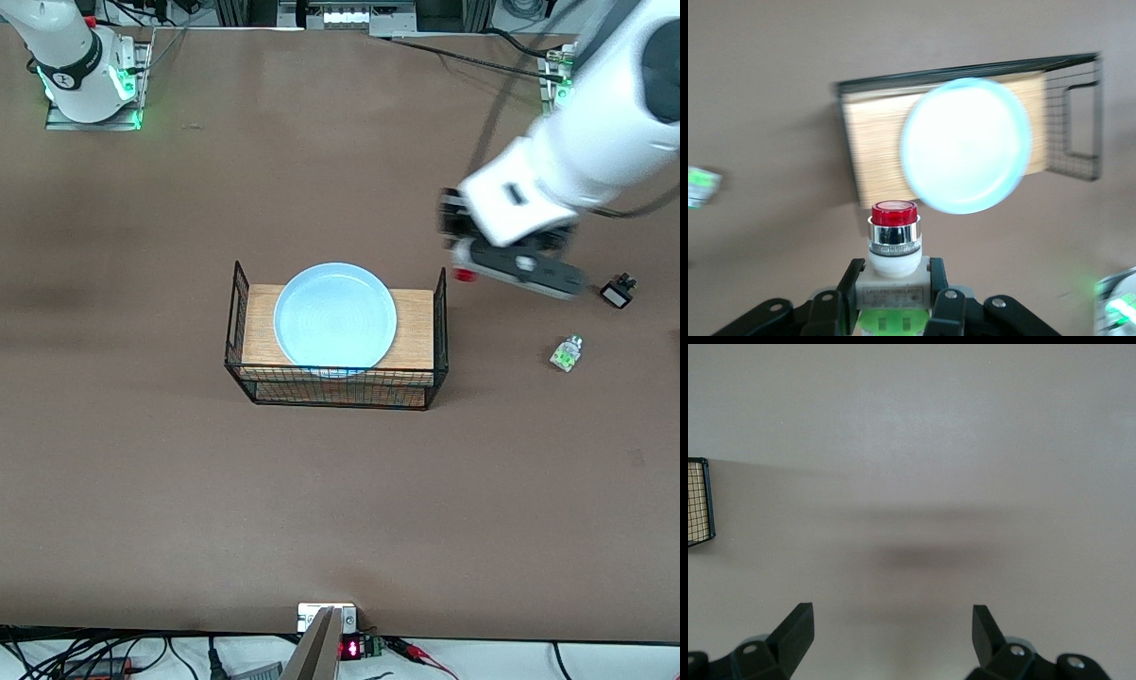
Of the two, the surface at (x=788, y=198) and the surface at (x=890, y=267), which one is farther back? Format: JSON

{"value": "surface at (x=788, y=198)"}

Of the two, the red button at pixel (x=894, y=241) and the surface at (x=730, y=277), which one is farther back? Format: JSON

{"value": "surface at (x=730, y=277)"}

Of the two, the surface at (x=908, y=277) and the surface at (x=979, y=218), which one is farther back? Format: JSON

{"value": "surface at (x=979, y=218)"}

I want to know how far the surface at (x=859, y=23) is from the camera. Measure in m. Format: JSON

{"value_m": 0.465}

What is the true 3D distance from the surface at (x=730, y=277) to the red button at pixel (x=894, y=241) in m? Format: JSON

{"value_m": 0.514}

